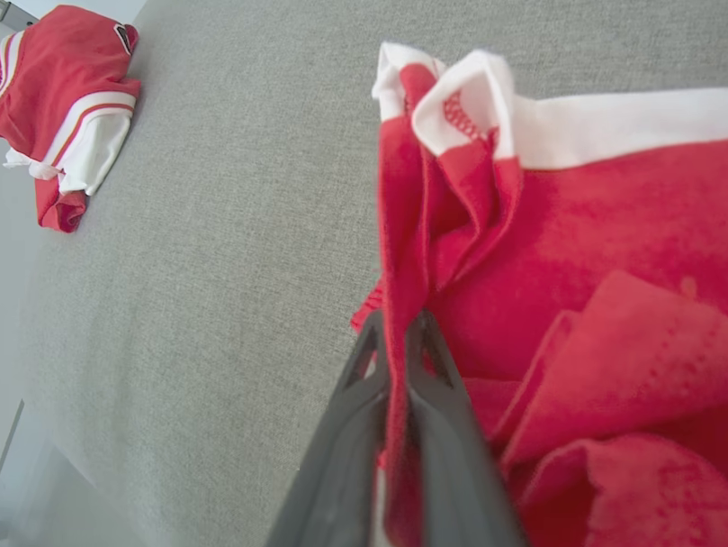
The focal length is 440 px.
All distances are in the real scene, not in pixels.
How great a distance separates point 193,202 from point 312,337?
0.152 metres

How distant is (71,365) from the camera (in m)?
0.382

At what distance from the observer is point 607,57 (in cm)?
15.8

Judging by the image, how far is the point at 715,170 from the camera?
0.126 metres

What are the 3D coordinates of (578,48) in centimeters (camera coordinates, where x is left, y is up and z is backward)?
(-8.3, 8.8, -16.8)

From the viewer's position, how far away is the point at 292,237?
0.235 metres

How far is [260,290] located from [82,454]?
0.713 ft

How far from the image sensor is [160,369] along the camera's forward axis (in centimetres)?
28.8

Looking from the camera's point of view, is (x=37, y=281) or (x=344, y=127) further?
(x=37, y=281)

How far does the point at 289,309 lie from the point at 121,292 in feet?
0.631

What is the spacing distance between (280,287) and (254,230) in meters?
0.044

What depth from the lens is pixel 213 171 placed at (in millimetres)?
303

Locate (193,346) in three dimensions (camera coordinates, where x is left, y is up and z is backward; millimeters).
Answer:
(99, -43, -268)

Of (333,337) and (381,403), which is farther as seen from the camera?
(333,337)

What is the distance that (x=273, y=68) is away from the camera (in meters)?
0.299

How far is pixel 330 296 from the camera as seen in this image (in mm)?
207

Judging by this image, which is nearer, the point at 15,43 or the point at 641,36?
the point at 641,36
